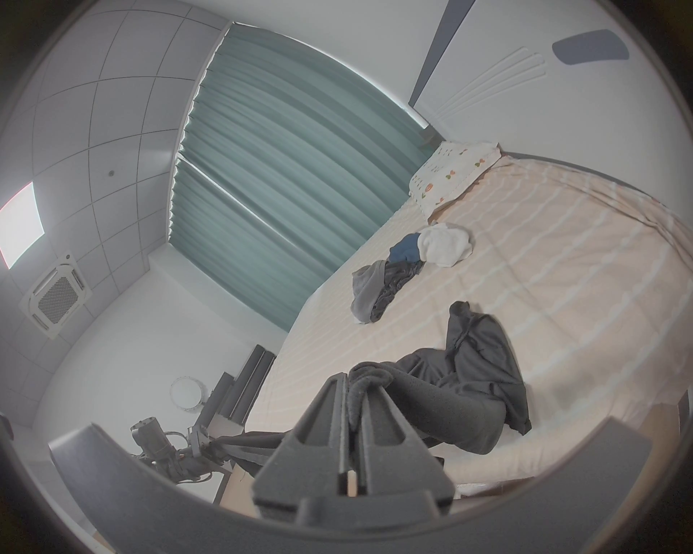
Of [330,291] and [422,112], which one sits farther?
[330,291]

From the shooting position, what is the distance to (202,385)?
81.55 inches

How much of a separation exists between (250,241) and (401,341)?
2244 millimetres

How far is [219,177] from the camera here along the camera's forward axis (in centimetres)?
171.1

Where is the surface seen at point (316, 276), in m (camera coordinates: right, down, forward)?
(-0.364, -0.013, 2.287)

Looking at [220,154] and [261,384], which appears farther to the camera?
[261,384]

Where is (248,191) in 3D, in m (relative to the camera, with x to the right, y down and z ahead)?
(-1.061, -0.935, 1.776)

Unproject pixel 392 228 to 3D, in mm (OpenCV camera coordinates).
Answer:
(303, -321, 1173)

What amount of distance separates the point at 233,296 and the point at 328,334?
104.85 inches

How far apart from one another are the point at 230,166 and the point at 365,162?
144.0 centimetres

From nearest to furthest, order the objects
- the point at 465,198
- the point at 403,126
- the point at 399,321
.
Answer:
1. the point at 399,321
2. the point at 465,198
3. the point at 403,126

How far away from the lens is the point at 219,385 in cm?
201.8

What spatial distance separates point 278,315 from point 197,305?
1357mm

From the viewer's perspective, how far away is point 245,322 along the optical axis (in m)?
2.795

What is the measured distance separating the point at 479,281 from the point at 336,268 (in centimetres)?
184.6

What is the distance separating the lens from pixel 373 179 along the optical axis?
1.526m

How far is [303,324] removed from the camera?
4.854 ft

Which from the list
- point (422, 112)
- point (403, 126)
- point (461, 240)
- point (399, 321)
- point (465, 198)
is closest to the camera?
point (461, 240)

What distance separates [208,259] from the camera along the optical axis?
251.1cm

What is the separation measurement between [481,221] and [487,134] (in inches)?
14.82

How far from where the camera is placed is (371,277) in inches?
25.56

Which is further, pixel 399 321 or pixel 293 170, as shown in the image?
pixel 293 170

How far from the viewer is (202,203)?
1946mm
